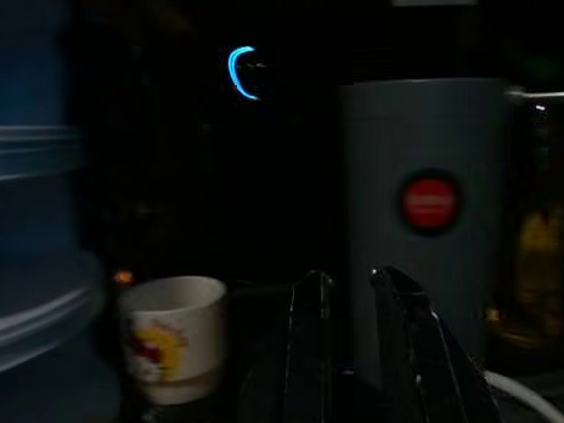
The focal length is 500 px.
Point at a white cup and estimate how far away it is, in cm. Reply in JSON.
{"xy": [175, 315], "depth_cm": 36.1}
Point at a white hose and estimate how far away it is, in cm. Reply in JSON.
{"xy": [513, 388], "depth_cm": 41.7}
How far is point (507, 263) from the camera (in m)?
0.47
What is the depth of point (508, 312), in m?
0.48
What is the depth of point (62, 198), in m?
0.39
